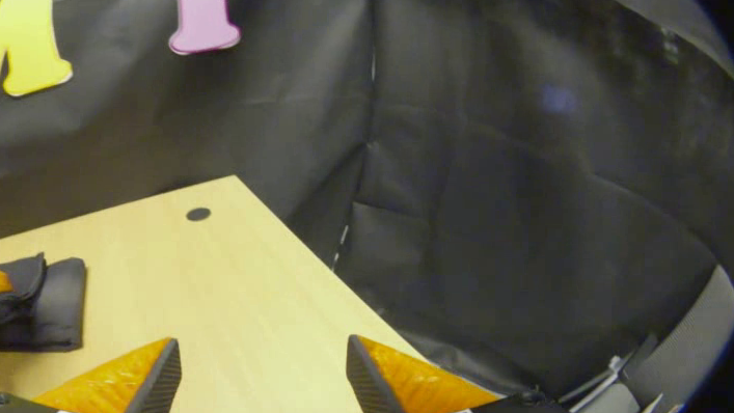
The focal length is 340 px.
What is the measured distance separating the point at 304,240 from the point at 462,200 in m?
0.53

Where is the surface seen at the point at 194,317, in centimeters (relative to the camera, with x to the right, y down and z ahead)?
(-24.0, 18.7, 41.2)

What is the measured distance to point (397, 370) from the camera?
115mm

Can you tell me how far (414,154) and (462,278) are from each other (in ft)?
1.40

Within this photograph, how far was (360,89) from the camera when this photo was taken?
90.3cm

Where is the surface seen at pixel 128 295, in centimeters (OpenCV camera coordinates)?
(-37.2, 16.9, 41.6)

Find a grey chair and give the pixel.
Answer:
[678,366]

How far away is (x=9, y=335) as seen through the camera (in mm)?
241

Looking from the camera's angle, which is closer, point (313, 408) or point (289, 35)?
point (313, 408)

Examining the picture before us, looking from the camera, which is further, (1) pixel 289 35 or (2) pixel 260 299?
(1) pixel 289 35

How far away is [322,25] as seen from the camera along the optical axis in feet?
2.49

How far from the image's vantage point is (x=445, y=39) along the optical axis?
703mm

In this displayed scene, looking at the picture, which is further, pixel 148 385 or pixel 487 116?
pixel 487 116

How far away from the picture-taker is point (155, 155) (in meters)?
0.65

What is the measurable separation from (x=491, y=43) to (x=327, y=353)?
2.452ft

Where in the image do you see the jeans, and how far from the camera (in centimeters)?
(55,309), 31.1 centimeters

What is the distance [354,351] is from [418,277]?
0.97 m

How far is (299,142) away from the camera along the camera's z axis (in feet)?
2.91

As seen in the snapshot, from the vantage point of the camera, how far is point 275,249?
0.58 m
